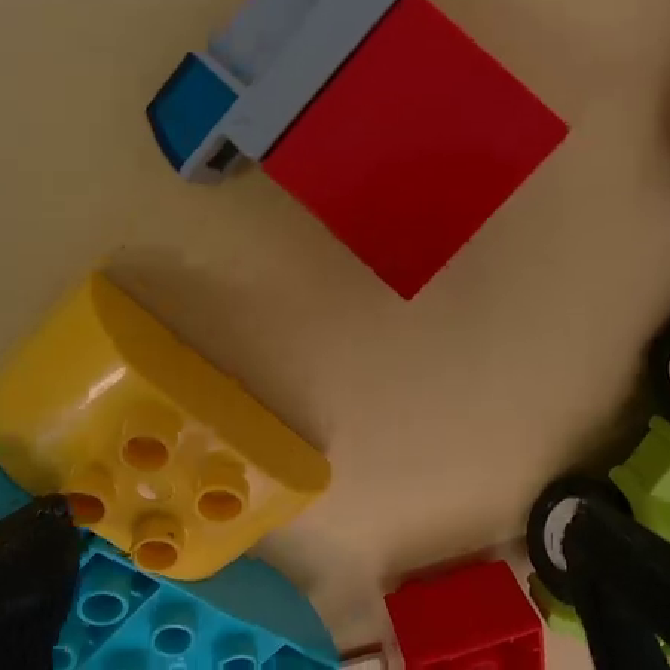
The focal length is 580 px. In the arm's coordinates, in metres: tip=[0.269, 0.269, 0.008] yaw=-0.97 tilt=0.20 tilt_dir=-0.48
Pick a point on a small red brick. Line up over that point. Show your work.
Small red brick: at (467, 617)
Spot straight below the gripper: (299, 457)
Error right in the picture ≈ 0.040 m
Error up in the picture ≈ -0.052 m
Picture right, in the arm's axes = (cos(yaw), sin(yaw)) = (cos(-0.97), sin(-0.97)) = (0.565, -0.825)
Picture up, in the arm's axes = (-sin(yaw), cos(yaw)) = (0.825, 0.565)
Move = error right × picture right + error up × picture up = 0.040 × (0.565, -0.825) + (-0.052) × (0.825, 0.565) = (-0.020, -0.062) m
New position = tip + move = (0.269, 0.269) + (-0.020, -0.062) = (0.249, 0.207) m
Length of the move = √((-0.020)² + (-0.062)²) = 0.065 m
Lined up before moving (within 0.02 m)? 0.065 ≥ 0.02, so no
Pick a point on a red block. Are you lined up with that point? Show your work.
Red block: at (416, 144)
Spot straight below the gripper: (299, 457)
Error right in the picture ≈ 0.015 m
Error up in the picture ≈ 0.060 m
Picture right, in the arm's axes = (cos(yaw), sin(yaw)) = (cos(-0.97), sin(-0.97)) = (0.565, -0.825)
Picture up, in the arm's axes = (-sin(yaw), cos(yaw)) = (0.825, 0.565)
Move = error right × picture right + error up × picture up = 0.015 × (0.565, -0.825) + 0.060 × (0.825, 0.565) = (0.058, 0.022) m
New position = tip + move = (0.269, 0.269) + (0.058, 0.022) = (0.327, 0.291) m
Length of the move = √(0.058² + 0.022²) = 0.062 m
Lined up (within 0.02 m)? 0.062 ≥ 0.02, so no
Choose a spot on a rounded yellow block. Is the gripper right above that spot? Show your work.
Rounded yellow block: at (161, 386)
Spot straight below the gripper: (299, 457)
Error right in the picture ≈ -0.025 m
Error up in the picture ≈ 0.021 m
Picture right, in the arm's axes = (cos(yaw), sin(yaw)) = (cos(-0.97), sin(-0.97)) = (0.565, -0.825)
Picture up, in the arm's axes = (-sin(yaw), cos(yaw)) = (0.825, 0.565)
Move = error right × picture right + error up × picture up = -0.025 × (0.565, -0.825) + 0.021 × (0.825, 0.565) = (0.003, 0.032) m
New position = tip + move = (0.269, 0.269) + (0.003, 0.032) = (0.272, 0.301) m
Length of the move = √(0.003² + 0.032²) = 0.032 m
Lined up (within 0.02 m)? 0.032 ≥ 0.02, so no
